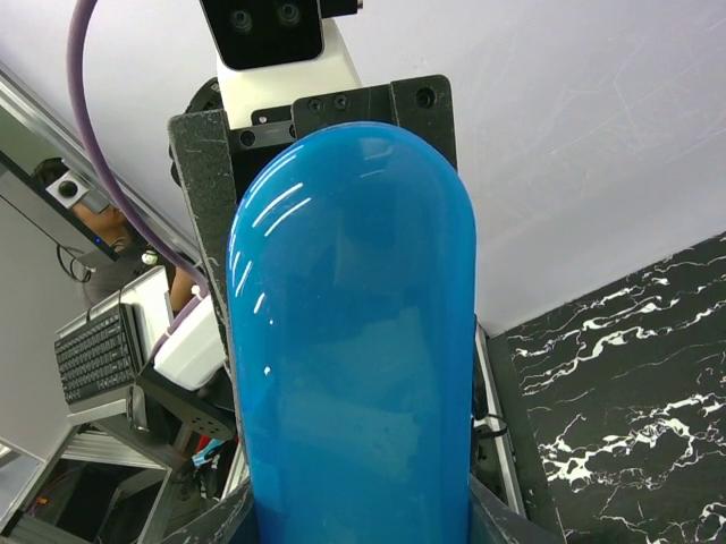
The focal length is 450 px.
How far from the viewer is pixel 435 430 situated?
102 mm

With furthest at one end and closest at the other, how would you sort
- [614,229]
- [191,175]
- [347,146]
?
[614,229] → [191,175] → [347,146]

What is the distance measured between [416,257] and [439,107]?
0.296ft

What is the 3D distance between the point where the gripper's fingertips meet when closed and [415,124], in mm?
79

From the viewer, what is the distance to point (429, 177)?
0.10m

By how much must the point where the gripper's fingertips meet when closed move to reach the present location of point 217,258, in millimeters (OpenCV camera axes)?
(-51, -26, 6)

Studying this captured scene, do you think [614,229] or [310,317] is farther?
[614,229]

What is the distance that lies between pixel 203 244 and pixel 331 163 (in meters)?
0.08

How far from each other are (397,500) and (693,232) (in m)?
0.55

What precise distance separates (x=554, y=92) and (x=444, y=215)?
39.8 cm

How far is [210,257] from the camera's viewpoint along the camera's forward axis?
6.15 inches

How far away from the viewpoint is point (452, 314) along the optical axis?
0.341ft

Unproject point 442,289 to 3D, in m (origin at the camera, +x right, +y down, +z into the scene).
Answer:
(0.017, 0.003, 0.102)

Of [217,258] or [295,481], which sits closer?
[295,481]

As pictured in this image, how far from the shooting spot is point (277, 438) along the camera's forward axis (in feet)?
0.32

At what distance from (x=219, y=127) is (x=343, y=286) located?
95mm

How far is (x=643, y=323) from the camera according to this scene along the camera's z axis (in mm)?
449

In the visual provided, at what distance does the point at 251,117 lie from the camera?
17.4 cm

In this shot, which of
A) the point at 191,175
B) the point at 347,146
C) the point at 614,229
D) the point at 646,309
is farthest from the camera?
the point at 614,229

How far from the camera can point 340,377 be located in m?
0.10

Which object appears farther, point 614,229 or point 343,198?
point 614,229

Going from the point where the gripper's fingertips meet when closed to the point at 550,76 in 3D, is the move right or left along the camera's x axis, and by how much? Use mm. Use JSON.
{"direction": "right", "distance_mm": 174}

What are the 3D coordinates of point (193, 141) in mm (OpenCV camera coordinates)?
(-61, -48, 155)

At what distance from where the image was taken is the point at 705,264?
1.452 feet

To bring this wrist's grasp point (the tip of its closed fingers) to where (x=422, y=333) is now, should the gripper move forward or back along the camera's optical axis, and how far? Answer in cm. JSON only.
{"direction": "back", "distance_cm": 4.7}

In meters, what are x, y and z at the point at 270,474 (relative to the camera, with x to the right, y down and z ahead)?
(-0.022, 0.044, 0.099)

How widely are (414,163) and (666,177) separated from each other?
1.591ft
